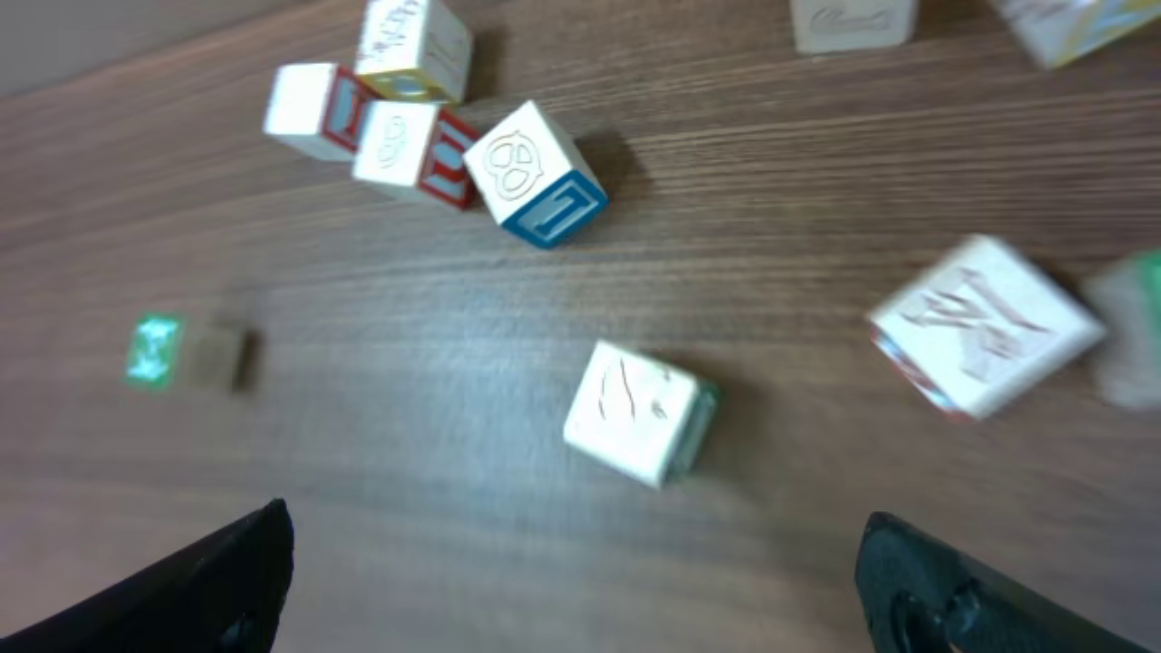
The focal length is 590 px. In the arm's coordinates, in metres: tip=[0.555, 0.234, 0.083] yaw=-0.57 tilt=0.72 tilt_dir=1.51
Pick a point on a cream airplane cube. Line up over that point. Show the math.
Cream airplane cube: pixel (537, 184)
Spot straight below the gripper: (689, 493)
Offset right in the image: about -0.037 m
Offset up in the image: about 0.091 m
Image right, in the arm's axes = (cos(yaw), sin(yaw)) = (cos(-0.57), sin(-0.57)) = (0.842, -0.540)
Image up, in the arm's axes = (-sin(yaw), cos(yaw)) = (0.540, 0.842)
Move = offset right * image right + offset up * image up = -0.037 * (0.842, -0.540) + 0.091 * (0.540, 0.842) = (0.018, 0.097) m
Goal = tip + move = (0.555, 0.234) + (0.018, 0.097) = (0.573, 0.331) m
Length of the move = sqrt(0.018^2 + 0.097^2) = 0.099 m
Lined up to begin with (within 0.02 m)? 0.099 >= 0.02, so no
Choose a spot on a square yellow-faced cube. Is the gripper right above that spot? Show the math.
Square yellow-faced cube: pixel (412, 60)
Spot straight below the gripper: (689, 493)
Offset right in the image: about -0.088 m
Offset up in the image: about 0.147 m
Image right, in the arm's axes = (cos(yaw), sin(yaw)) = (cos(-0.57), sin(-0.57)) = (0.842, -0.540)
Image up, in the arm's axes = (-sin(yaw), cos(yaw)) = (0.540, 0.842)
Move = offset right * image right + offset up * image up = -0.088 * (0.842, -0.540) + 0.147 * (0.540, 0.842) = (0.005, 0.171) m
Goal = tip + move = (0.555, 0.234) + (0.005, 0.171) = (0.560, 0.405) m
Length of the move = sqrt(0.005^2 + 0.171^2) = 0.171 m
Lined up (within 0.02 m)? 0.171 >= 0.02, so no
